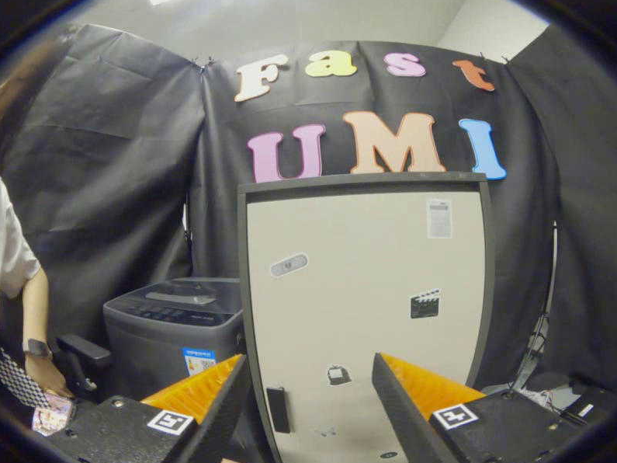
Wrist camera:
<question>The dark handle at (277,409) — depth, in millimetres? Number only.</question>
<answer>279</answer>
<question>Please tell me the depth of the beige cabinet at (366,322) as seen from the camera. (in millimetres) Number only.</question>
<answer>273</answer>
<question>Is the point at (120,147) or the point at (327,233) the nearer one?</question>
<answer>point at (327,233)</answer>
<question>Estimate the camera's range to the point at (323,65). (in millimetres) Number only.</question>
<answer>877</answer>
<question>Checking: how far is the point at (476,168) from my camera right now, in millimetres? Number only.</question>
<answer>734</answer>
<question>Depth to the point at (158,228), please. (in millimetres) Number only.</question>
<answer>765</answer>
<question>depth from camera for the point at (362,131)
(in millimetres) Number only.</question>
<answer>794</answer>
